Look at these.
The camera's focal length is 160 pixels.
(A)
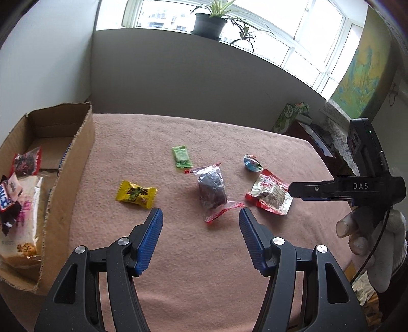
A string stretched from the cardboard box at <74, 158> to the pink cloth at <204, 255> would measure 7.3 in.
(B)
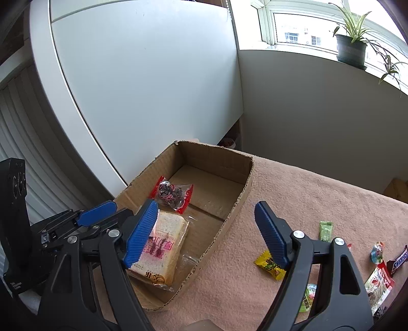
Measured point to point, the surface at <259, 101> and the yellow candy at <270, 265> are 25.8 in apart.
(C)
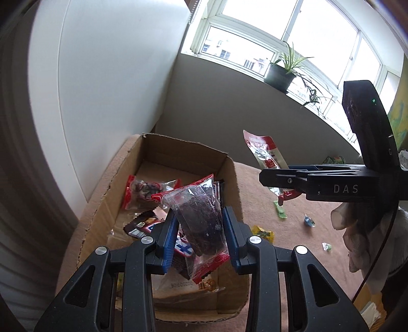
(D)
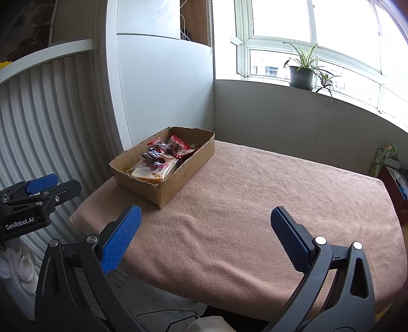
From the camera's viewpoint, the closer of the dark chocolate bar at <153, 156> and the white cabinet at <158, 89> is the dark chocolate bar.
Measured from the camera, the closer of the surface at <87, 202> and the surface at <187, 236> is the surface at <187, 236>.
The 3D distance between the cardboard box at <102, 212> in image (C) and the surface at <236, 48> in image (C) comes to 60.0 in.
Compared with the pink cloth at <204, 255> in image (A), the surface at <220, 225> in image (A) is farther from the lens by 1.3 in.
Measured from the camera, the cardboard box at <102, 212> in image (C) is 5.8 in away.
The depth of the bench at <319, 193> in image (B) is 8.8 in.
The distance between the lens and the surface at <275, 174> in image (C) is 5.3 in.
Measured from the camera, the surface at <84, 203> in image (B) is 12.9 in away.
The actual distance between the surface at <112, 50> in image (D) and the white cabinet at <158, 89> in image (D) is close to 8.9 in.
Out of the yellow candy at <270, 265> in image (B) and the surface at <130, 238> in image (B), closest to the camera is the surface at <130, 238> in image (B).
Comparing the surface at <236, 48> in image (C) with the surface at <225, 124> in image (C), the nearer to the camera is the surface at <225, 124> in image (C).
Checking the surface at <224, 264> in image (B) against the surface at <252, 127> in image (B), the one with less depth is the surface at <224, 264> in image (B).
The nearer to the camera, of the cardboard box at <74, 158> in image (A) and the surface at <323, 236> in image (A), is the cardboard box at <74, 158> in image (A).
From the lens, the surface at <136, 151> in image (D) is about 15.6 in away.
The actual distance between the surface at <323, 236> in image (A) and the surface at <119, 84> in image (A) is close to 34.2 in.
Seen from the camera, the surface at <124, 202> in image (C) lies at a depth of 8.2 in.
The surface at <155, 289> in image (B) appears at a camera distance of 6.2 in.
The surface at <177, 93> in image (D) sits 23.3 in from the camera.
